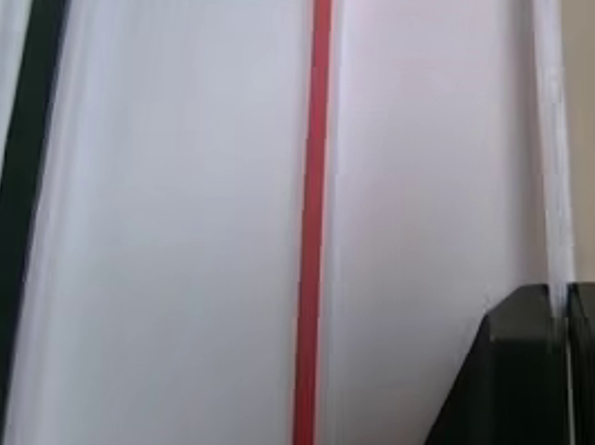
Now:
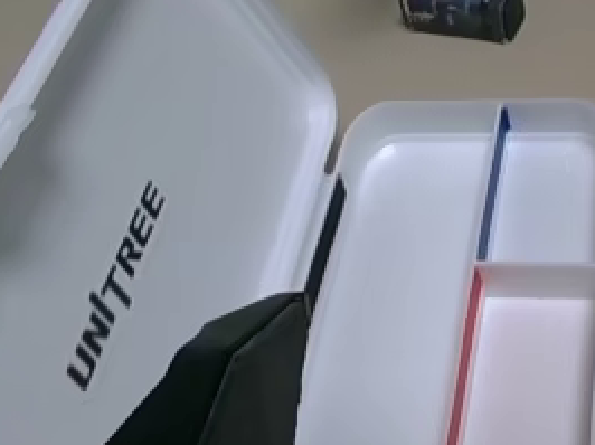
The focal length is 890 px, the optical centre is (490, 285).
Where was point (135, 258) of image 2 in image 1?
out of view
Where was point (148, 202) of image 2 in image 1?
out of view
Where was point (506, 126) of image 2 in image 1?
out of view
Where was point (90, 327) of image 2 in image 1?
out of view
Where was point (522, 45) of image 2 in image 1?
out of view
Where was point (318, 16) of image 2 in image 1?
out of view
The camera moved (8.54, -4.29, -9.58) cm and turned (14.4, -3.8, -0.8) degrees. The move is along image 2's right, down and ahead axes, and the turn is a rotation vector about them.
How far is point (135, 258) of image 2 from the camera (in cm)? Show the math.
Match in image 1: out of view, so can't triangulate
Depth by eye: about 20.5 cm
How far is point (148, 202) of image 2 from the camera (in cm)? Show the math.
Match in image 1: out of view, so can't triangulate
Depth by eye: about 21.0 cm
